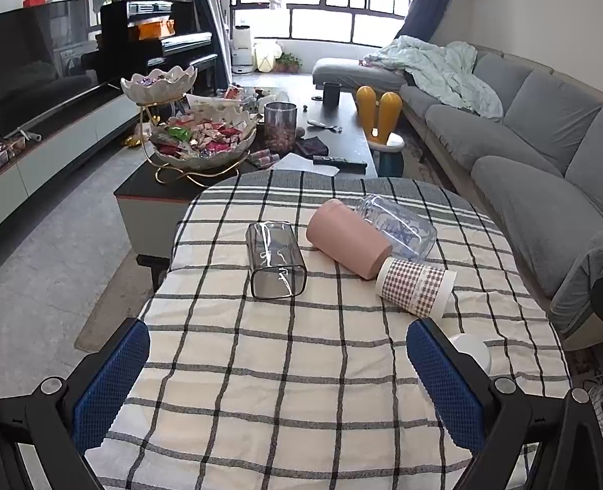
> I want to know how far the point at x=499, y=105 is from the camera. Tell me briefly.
Roughly 5.4 feet.
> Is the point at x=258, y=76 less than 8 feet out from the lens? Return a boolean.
false
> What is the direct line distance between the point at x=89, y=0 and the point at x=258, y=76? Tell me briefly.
Roughly 8.9 feet.
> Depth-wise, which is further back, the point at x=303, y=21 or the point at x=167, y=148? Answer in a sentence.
I'd go with the point at x=303, y=21.
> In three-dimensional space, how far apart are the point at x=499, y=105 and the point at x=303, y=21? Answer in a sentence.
That's roughly 11.0 feet.
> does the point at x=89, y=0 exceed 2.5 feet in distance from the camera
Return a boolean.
true
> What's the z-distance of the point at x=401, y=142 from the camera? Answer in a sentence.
Its depth is about 4.9 feet.
